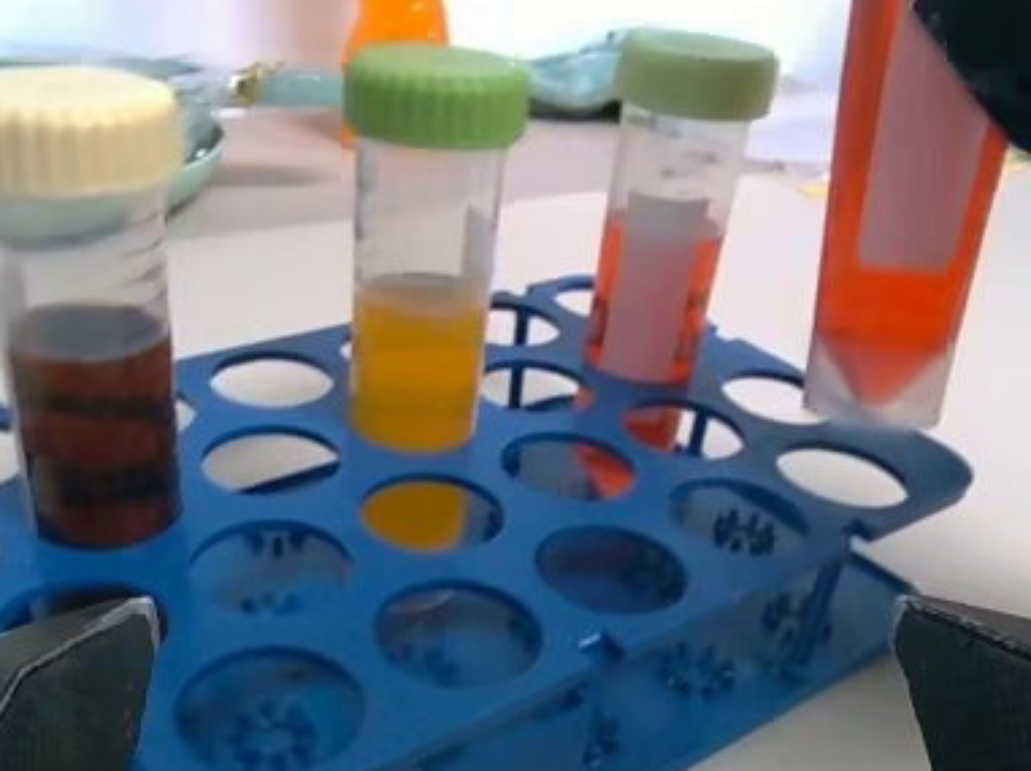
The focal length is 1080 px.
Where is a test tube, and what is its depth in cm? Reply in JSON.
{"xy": [63, 152], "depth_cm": 15.0}
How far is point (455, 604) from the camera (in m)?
0.191
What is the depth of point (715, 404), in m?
0.258
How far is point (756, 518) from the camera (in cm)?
22.3
